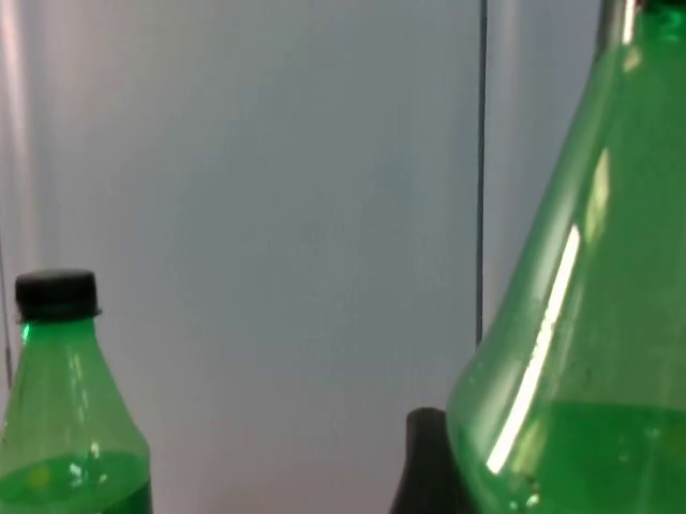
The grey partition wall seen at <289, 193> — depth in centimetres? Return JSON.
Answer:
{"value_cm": 40.2}
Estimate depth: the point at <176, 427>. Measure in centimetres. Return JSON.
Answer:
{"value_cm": 44.5}
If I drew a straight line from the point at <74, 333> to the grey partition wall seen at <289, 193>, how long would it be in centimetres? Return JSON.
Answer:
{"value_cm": 18.2}
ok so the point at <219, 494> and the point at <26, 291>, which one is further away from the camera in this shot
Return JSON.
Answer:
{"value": "point at <219, 494>"}
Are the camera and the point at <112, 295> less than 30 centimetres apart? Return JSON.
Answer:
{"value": false}
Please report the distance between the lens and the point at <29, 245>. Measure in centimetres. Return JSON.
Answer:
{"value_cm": 46.8}
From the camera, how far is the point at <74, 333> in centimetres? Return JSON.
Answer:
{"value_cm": 25.0}
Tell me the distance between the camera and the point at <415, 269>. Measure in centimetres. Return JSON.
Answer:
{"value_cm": 37.9}
